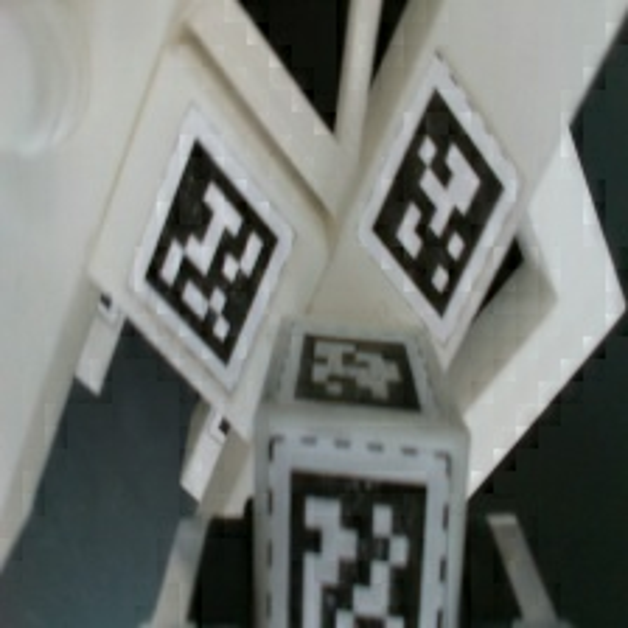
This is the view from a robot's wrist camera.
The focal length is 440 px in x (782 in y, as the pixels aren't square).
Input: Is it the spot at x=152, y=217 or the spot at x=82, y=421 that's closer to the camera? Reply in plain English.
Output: The spot at x=152, y=217, I think.
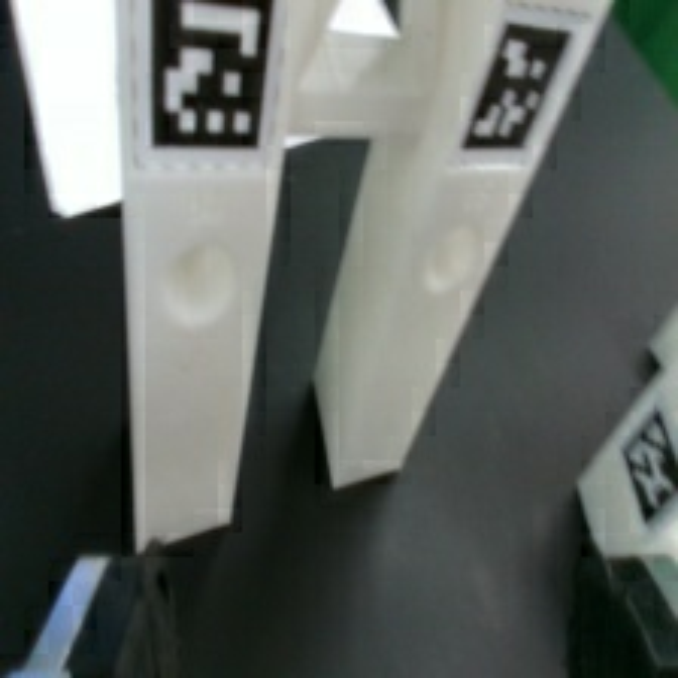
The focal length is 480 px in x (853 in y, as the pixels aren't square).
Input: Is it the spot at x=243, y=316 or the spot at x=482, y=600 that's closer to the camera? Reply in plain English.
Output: The spot at x=243, y=316, I think.
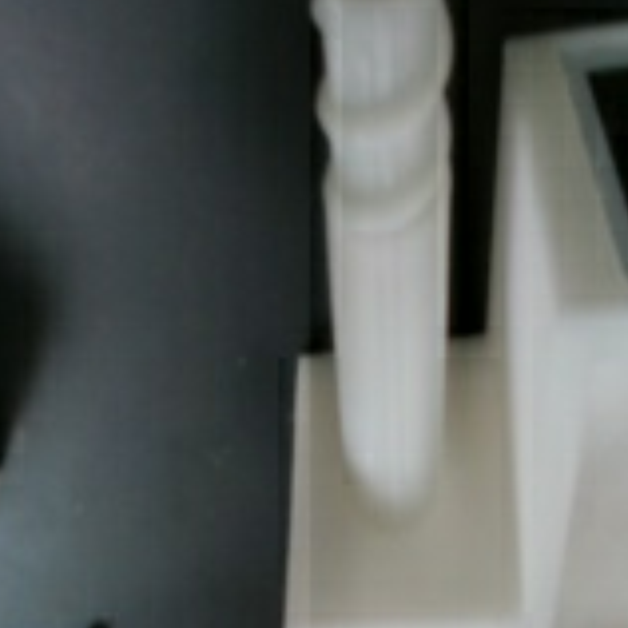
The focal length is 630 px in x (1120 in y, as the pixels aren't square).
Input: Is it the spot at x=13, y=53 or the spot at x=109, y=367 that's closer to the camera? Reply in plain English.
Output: The spot at x=13, y=53, I think.
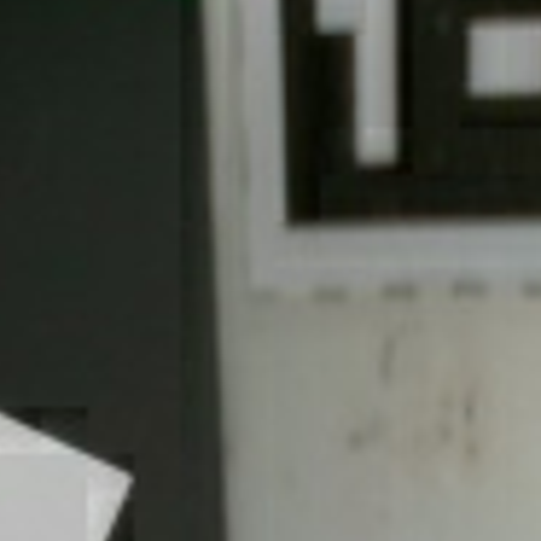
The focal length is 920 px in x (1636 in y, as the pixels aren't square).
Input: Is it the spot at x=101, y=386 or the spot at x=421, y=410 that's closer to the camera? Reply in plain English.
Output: The spot at x=421, y=410, I think.
